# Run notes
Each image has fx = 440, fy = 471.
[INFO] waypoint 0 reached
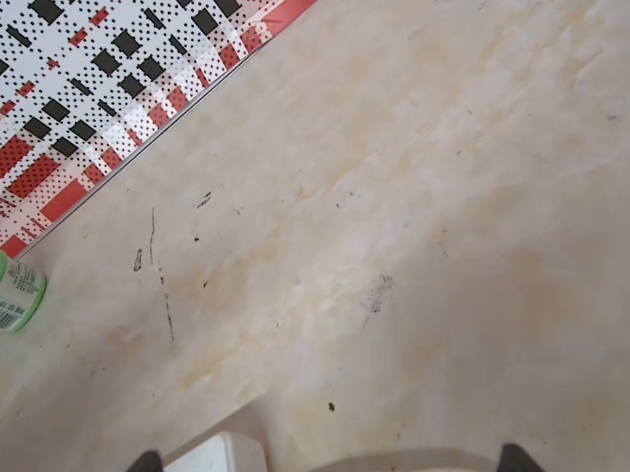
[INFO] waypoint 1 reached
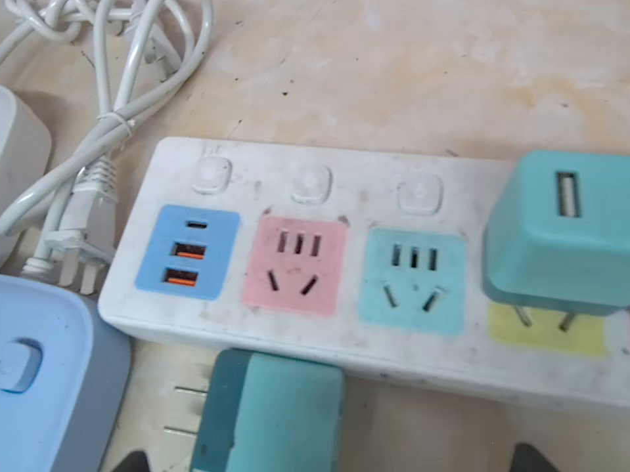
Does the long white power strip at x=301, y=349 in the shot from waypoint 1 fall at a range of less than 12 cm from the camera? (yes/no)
no
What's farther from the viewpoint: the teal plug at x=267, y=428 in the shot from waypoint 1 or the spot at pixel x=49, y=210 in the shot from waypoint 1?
That would be the spot at pixel x=49, y=210 in the shot from waypoint 1.
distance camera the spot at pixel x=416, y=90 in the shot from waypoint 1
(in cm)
Looks like 22.1 cm.
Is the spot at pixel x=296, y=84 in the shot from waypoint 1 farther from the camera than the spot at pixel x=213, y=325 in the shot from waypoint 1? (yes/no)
yes
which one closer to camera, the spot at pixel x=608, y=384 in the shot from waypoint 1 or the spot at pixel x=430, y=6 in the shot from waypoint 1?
The spot at pixel x=608, y=384 in the shot from waypoint 1 is the nearer one.
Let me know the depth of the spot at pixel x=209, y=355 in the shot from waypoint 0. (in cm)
The spot at pixel x=209, y=355 in the shot from waypoint 0 sits about 27.9 cm away.
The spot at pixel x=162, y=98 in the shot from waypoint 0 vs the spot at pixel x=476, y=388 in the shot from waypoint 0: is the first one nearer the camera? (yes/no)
no
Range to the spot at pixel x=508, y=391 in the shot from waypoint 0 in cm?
The camera is 17.7 cm from the spot at pixel x=508, y=391 in the shot from waypoint 0.
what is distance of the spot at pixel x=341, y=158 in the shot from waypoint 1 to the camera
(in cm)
It's 17.4 cm away.
